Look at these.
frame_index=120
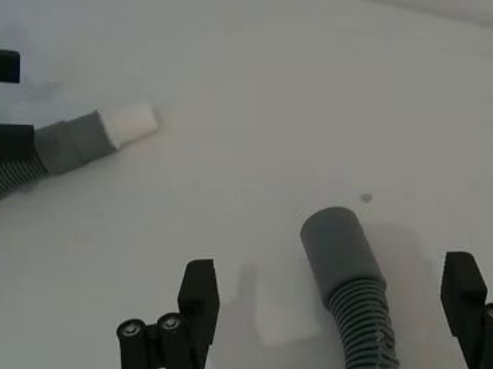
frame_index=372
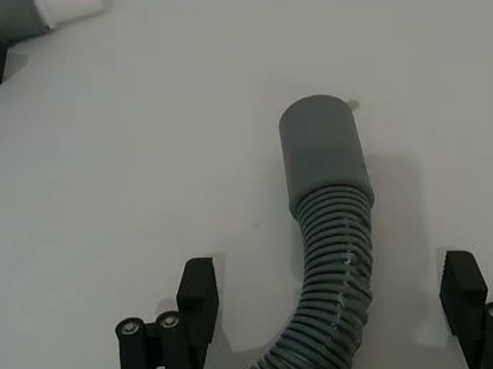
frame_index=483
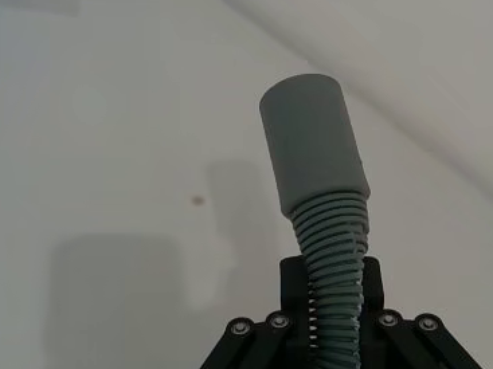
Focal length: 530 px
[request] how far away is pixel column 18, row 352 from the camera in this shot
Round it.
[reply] It's about 0.21 meters away.
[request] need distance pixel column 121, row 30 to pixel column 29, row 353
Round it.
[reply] They're about 0.20 meters apart.
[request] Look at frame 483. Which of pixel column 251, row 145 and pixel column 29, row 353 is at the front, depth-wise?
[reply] Closer: pixel column 29, row 353
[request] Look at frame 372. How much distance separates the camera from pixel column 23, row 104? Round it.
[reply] 0.25 meters or so.
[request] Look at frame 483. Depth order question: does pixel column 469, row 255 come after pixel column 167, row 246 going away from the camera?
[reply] yes
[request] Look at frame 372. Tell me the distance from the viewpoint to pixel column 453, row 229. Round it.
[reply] 0.18 meters or so.
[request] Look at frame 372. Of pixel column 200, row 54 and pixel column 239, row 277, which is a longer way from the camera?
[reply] It's pixel column 200, row 54.
